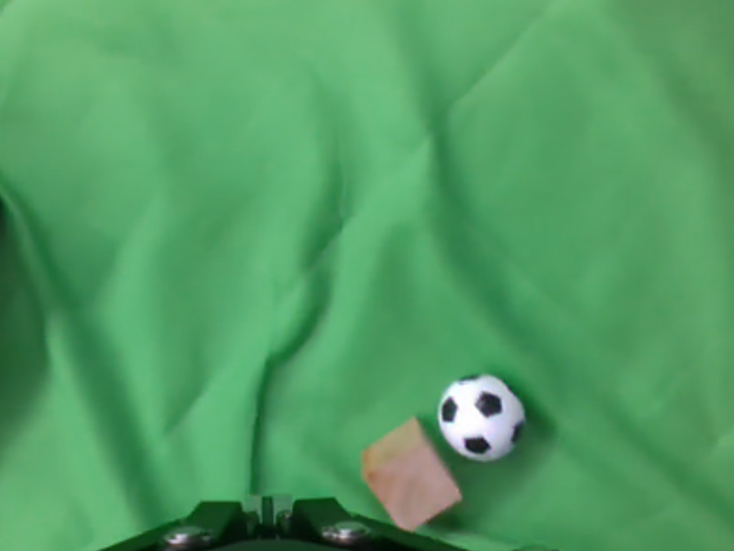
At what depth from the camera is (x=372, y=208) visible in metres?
0.374

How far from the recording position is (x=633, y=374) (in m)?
0.380

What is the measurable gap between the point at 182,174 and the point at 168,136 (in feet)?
0.058

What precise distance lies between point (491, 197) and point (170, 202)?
0.461 feet

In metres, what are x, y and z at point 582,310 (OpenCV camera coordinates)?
(0.092, 0.015, 0.378)

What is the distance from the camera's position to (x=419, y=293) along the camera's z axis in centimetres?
37.7

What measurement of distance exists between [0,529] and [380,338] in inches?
7.92

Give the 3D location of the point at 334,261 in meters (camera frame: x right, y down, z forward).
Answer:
(-0.014, -0.006, 0.376)

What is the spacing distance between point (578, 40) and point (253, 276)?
0.555 ft

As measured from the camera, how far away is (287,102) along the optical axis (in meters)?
0.370

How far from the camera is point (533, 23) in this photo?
0.366 m

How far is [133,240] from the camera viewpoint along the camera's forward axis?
1.233 feet

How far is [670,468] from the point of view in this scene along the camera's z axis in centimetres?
38.3

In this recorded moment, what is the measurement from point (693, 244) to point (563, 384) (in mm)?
79

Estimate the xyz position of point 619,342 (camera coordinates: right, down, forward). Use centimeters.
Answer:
(10.8, 2.9, 37.9)

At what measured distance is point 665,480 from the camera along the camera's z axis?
38.4 centimetres

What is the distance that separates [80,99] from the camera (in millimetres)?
369

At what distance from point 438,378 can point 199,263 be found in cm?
11.8
